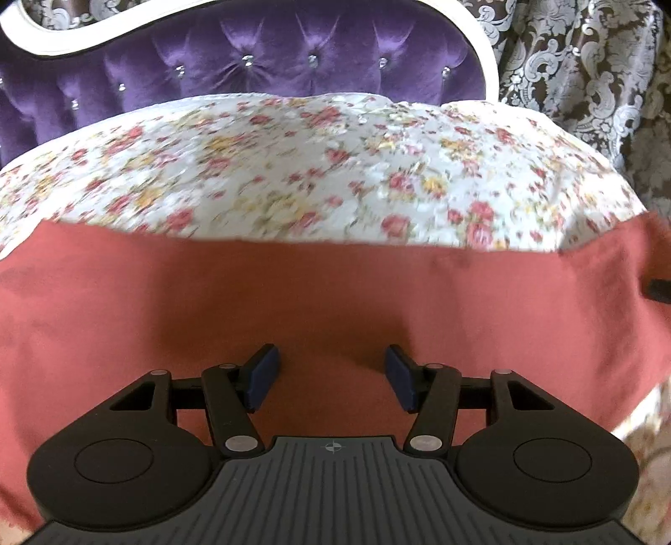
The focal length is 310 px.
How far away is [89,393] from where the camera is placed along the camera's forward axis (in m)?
0.134

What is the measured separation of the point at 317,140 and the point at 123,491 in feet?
1.088

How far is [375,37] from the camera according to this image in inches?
13.47

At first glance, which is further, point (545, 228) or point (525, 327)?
point (545, 228)

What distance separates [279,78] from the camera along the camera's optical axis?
37.0 cm

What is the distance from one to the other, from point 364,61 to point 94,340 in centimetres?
46.0

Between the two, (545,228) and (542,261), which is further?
(545,228)

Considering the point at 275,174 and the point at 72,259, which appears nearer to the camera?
the point at 72,259

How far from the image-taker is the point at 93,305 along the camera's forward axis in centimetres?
15.9

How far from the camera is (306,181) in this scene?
0.866 ft

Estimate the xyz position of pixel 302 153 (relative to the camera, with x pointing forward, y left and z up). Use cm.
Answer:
(29.1, 3.0, 12.6)

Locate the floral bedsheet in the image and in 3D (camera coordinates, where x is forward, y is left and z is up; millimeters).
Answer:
[319,168], at (277, 13, 104)

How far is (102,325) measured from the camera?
15.5 cm

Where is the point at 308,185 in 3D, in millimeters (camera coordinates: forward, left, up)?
(260, 21, 82)

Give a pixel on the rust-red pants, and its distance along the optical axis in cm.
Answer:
[327, 294], 18.9 cm

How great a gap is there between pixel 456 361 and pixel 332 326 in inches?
3.09

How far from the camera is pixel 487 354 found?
0.586ft

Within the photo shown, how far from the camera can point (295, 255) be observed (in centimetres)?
20.2

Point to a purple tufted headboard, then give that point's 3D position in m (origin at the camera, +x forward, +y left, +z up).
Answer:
(260, 76), at (0.363, 0.102, 0.288)

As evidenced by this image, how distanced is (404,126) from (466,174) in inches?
4.37
